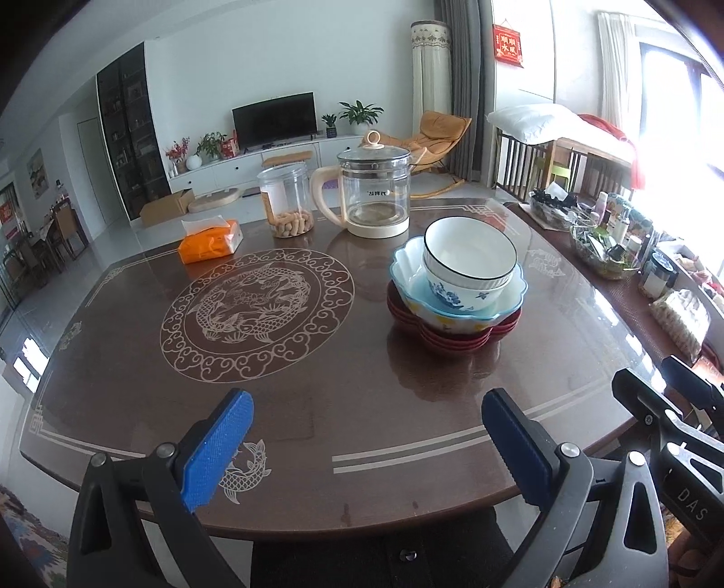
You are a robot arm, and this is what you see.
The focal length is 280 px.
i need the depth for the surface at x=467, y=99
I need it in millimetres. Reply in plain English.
About 1844 mm from the camera.
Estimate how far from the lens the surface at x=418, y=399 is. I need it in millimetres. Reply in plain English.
Somewhere near 303 mm.
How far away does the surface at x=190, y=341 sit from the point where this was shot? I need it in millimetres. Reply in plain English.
I'd estimate 385 mm.
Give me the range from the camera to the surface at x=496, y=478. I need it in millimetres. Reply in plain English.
The camera is 223 mm from the surface at x=496, y=478.
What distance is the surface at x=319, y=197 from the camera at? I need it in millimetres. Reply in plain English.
540 mm or so.
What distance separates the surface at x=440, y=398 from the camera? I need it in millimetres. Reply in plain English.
It's 301 mm away.
